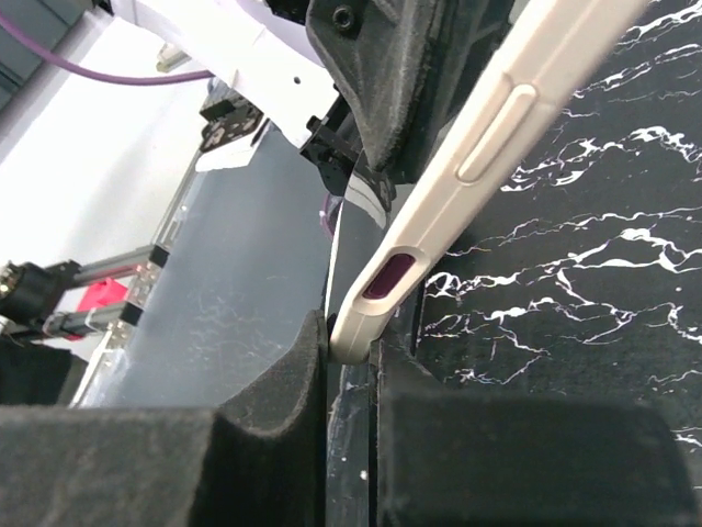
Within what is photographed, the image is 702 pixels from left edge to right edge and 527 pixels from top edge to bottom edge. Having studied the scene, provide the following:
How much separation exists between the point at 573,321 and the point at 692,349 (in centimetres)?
8.0

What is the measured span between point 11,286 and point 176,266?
1.199ft

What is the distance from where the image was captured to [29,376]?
0.97 metres

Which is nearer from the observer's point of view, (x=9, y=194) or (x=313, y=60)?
(x=313, y=60)

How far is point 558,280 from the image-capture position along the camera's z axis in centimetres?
37.7

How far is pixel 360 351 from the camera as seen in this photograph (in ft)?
0.39

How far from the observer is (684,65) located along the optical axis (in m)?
0.41

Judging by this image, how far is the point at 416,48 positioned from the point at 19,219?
7.178 ft

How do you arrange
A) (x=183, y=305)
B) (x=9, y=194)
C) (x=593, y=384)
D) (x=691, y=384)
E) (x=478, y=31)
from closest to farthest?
1. (x=478, y=31)
2. (x=691, y=384)
3. (x=593, y=384)
4. (x=183, y=305)
5. (x=9, y=194)

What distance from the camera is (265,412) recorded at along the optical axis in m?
0.07

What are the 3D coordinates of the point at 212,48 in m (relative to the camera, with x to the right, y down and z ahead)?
(-0.116, -0.181, 0.409)

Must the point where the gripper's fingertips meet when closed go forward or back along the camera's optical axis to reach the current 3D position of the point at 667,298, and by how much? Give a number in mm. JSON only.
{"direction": "forward", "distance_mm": 172}

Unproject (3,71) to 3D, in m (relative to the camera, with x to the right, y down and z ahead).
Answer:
(-1.427, -0.788, 2.046)

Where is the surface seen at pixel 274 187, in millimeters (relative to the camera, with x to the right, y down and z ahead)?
(-114, -115, 732)

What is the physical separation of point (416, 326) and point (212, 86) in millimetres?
871

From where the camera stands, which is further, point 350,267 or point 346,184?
point 346,184

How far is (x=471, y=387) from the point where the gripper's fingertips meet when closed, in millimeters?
256

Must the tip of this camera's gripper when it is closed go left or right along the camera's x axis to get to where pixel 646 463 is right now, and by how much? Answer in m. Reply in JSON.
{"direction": "right", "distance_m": 0.018}

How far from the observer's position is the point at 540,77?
0.204ft

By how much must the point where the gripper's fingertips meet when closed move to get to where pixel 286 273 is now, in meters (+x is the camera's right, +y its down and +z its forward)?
(-0.080, -0.006, 0.448)

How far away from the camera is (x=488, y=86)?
0.07 meters

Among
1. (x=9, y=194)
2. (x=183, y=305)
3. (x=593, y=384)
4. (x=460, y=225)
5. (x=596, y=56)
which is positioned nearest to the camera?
(x=596, y=56)

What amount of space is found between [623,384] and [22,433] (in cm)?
35.2

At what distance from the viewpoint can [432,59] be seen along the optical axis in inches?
3.93

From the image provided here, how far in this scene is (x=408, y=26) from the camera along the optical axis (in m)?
0.10

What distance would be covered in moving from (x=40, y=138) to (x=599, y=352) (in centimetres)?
225.5

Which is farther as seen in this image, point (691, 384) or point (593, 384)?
point (593, 384)
